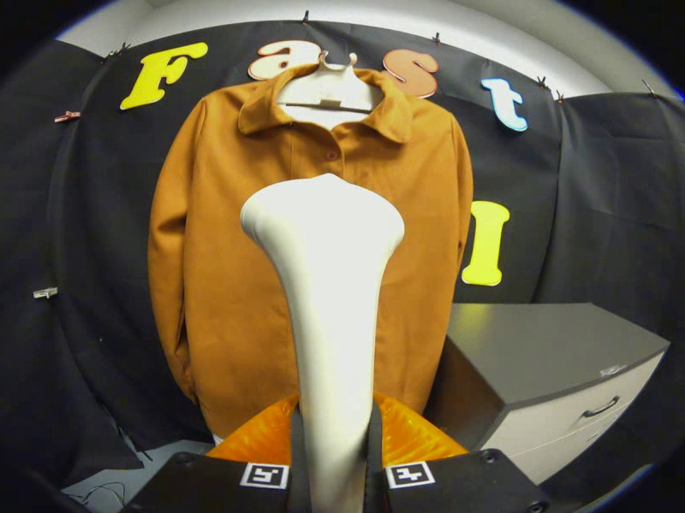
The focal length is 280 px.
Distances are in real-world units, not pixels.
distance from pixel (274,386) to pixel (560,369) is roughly 0.37 m
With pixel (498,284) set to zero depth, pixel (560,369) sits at -0.64 m.
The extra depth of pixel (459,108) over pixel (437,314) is 0.39 m.
